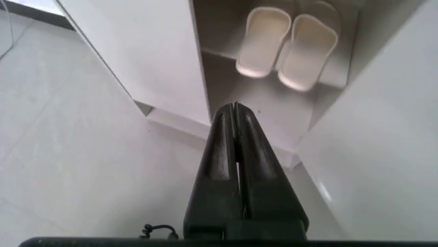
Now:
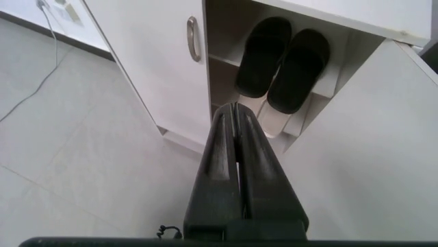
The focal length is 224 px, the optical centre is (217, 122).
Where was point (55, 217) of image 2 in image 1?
[9, 230]
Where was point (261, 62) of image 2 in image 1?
out of view
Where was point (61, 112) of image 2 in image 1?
[20, 99]
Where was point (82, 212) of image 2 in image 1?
[44, 221]
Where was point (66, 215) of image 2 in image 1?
[23, 227]
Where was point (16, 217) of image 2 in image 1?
out of view
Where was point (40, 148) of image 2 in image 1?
out of view
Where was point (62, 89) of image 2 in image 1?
[21, 71]
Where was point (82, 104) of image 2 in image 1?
[45, 87]
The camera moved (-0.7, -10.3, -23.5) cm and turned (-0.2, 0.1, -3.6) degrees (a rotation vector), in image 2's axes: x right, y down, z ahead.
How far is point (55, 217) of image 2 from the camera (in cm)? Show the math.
Match in image 1: (9, 230)
Lens distortion: small
Without the rotation = (9, 230) rotated by (0.2, -0.1, 3.6) degrees = (2, 216)
Parallax in x = 2 − 55 = -53 px
Pixels from centre = 2 − 217 = -215 px
Depth = (focal length × move right − pixels from centre × move ahead) ÷ parallax = (224 × (-0.7) − (-215) × (-23.5)) ÷ (-53) = (-156.8 − 5052.5) ÷ (-53) = -5209.3 ÷ (-53) = 98.3 cm
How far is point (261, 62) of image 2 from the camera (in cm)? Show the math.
Match in image 1: out of view, so can't triangulate
Estimated depth ≈ 51.0 cm
